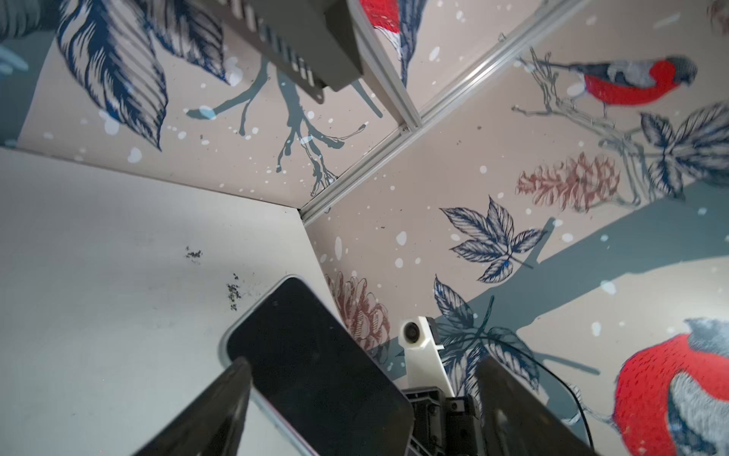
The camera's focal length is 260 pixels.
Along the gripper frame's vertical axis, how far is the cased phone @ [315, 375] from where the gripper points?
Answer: down: 6.7 centimeters
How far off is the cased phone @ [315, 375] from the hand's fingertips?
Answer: approx. 8.5 centimeters
